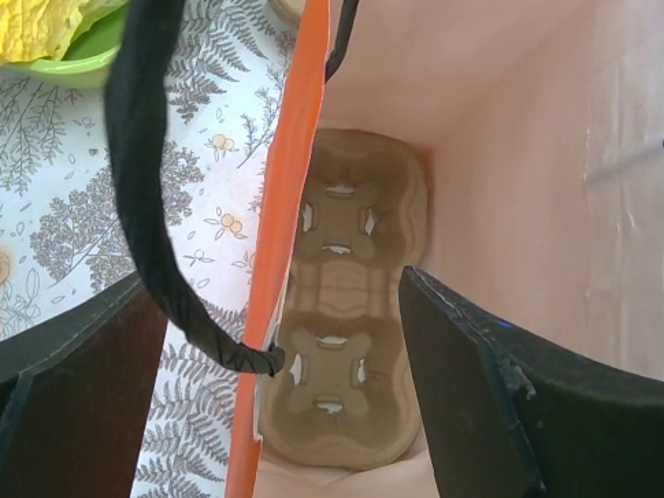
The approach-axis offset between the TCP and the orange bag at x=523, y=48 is 11.7 centimeters.
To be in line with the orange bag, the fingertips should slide 10.0 centimeters right.
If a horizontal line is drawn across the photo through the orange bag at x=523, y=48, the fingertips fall below it.
